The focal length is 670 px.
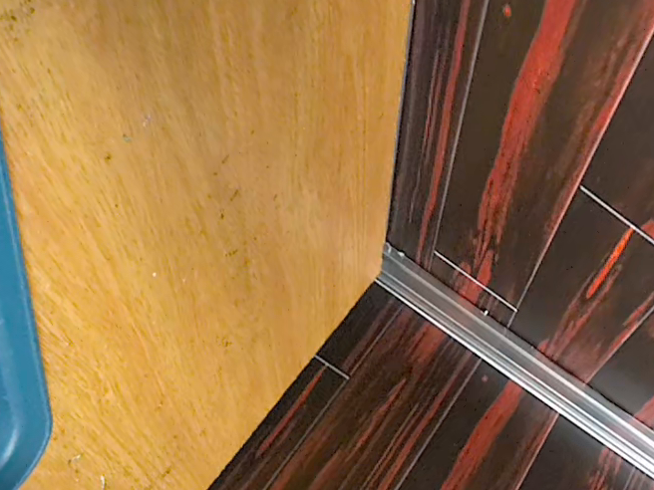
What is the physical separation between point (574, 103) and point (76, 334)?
0.34 metres

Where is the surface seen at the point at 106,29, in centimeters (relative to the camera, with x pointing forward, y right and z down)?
(29.1, -7.2, -6.8)

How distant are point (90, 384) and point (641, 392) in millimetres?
527

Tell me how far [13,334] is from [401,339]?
50.4cm

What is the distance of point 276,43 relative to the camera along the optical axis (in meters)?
0.38

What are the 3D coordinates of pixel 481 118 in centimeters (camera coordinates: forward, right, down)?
(54.6, 12.5, -9.4)

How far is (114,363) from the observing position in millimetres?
407

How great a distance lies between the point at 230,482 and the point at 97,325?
36.4 centimetres

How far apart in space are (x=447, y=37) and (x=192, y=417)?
0.32m

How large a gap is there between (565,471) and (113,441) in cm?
48.1

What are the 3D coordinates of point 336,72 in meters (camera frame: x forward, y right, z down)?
(0.446, 0.012, -0.094)

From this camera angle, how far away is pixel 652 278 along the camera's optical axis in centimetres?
52.9

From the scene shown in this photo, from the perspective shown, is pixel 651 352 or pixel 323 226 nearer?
pixel 323 226

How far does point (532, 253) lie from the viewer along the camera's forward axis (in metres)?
0.62

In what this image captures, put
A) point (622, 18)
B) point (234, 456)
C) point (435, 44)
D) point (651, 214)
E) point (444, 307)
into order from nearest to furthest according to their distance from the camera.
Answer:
point (622, 18) < point (651, 214) < point (435, 44) < point (234, 456) < point (444, 307)

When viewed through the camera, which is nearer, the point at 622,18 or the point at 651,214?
the point at 622,18

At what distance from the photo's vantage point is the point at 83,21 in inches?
11.05

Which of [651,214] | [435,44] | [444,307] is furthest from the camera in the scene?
[444,307]

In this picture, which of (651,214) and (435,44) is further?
(435,44)

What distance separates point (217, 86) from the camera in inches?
14.23

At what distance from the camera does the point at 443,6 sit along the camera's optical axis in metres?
0.50

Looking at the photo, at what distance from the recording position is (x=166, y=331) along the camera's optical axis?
43.8cm

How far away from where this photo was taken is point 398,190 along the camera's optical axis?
27.66 inches
